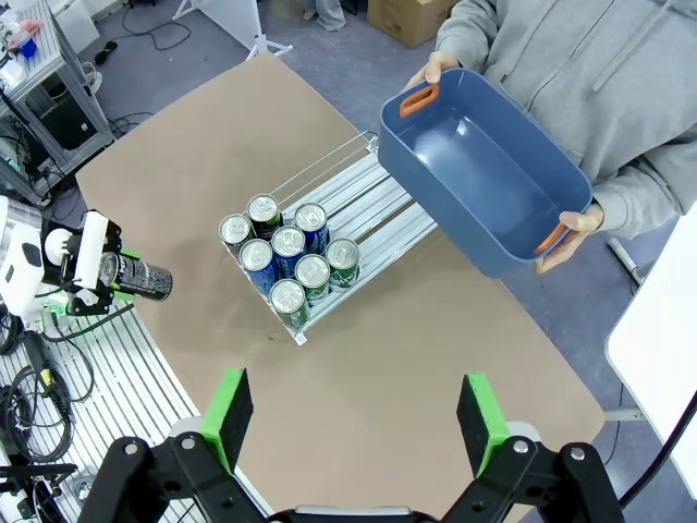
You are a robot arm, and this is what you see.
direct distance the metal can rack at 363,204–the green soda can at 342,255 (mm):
213
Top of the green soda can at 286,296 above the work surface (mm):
143
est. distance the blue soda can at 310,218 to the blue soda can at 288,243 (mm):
55
